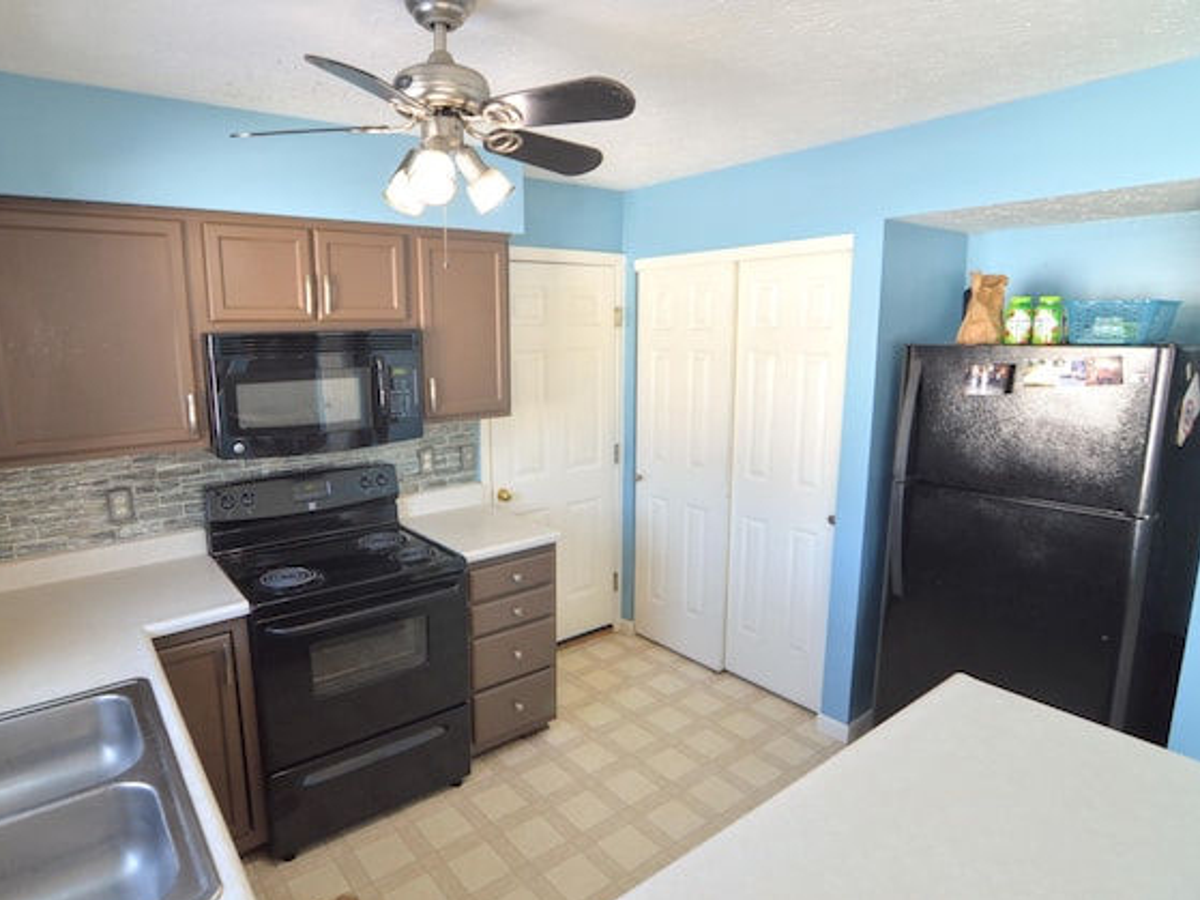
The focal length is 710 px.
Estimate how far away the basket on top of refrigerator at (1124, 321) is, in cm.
217.6
